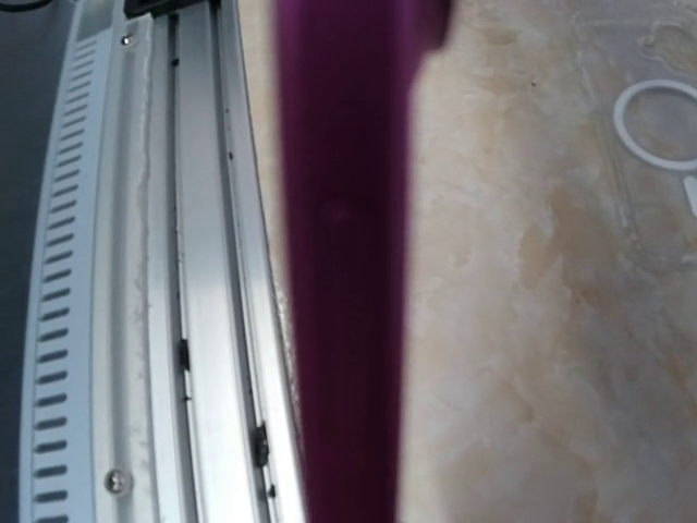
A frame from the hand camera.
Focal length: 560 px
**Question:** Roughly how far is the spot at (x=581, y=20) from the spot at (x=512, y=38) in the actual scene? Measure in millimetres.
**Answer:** 42 millimetres

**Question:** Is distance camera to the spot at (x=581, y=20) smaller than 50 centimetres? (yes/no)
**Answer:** Yes

